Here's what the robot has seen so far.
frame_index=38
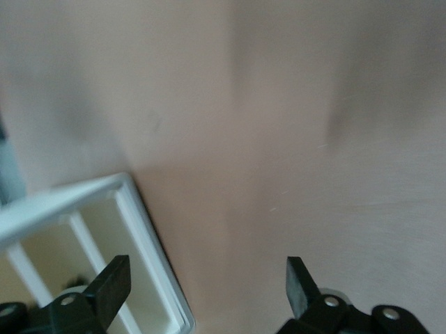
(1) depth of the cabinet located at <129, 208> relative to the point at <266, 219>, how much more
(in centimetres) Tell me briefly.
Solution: Around 10.4 centimeters, I think.
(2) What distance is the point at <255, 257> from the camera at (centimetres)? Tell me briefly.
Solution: Looks like 31.1 centimeters.
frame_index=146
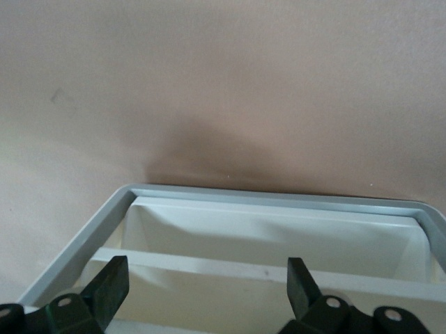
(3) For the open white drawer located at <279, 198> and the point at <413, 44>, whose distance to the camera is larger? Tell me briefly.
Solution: Looks like the open white drawer located at <279, 198>.
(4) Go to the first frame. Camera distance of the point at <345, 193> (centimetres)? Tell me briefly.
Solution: 22.5 centimeters, roughly.
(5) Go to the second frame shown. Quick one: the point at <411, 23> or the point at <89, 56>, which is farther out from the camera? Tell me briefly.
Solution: Probably the point at <89, 56>.
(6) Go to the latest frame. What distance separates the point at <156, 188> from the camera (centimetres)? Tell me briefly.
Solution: 26.2 centimeters from the camera.
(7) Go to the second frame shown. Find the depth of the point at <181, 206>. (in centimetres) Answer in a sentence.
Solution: I'd estimate 25.2 centimeters.
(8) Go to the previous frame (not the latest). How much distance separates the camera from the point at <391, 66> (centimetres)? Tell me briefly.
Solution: Approximately 17.7 centimeters.
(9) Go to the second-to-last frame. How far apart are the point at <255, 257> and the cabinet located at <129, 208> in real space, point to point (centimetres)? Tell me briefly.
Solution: Approximately 19.3 centimeters.
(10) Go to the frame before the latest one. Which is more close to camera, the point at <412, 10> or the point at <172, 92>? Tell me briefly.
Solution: Looks like the point at <412, 10>.
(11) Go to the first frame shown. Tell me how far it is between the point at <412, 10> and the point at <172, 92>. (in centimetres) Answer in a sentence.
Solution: It's about 21.6 centimeters.
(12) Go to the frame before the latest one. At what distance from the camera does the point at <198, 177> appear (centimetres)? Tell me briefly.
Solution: Depth: 31.7 centimeters.
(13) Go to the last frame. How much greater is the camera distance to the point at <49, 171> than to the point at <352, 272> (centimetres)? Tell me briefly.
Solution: Around 5.7 centimeters, I think.
